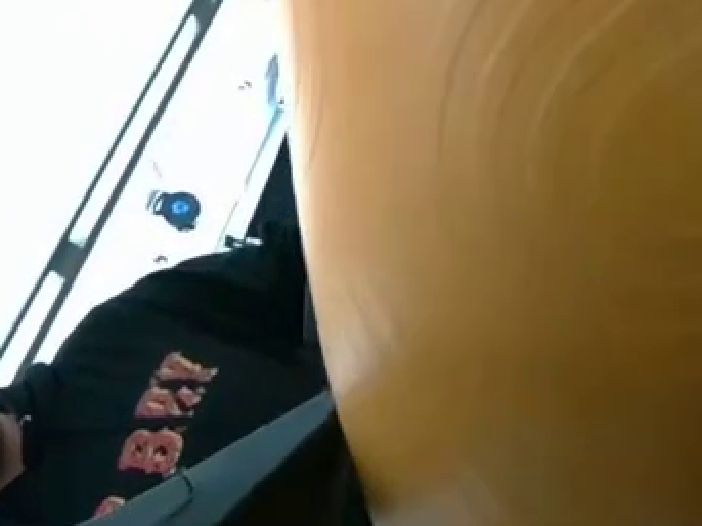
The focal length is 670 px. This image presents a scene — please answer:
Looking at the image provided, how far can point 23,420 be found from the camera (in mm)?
685

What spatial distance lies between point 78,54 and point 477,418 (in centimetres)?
305.9

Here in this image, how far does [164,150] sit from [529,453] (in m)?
2.839

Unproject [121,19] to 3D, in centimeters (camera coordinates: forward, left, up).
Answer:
(293.5, 89.5, 97.2)

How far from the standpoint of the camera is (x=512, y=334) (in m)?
0.069

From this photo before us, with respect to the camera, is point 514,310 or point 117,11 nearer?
point 514,310

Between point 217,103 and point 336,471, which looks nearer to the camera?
point 336,471

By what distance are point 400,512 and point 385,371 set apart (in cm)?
2.4

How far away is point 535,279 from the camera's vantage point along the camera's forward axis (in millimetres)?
66

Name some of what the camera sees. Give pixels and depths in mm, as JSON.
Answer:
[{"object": "outer wall", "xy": [596, 240], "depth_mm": 62}]

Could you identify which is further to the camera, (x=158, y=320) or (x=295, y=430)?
(x=158, y=320)

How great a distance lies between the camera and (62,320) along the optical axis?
248.8cm

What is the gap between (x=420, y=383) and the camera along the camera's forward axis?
77 millimetres

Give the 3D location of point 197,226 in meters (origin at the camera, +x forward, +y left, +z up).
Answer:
(2.724, 0.573, 0.136)

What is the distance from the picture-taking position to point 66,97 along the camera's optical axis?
9.043 feet

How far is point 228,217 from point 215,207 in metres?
0.060

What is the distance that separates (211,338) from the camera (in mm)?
685

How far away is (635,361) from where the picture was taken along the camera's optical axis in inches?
2.70
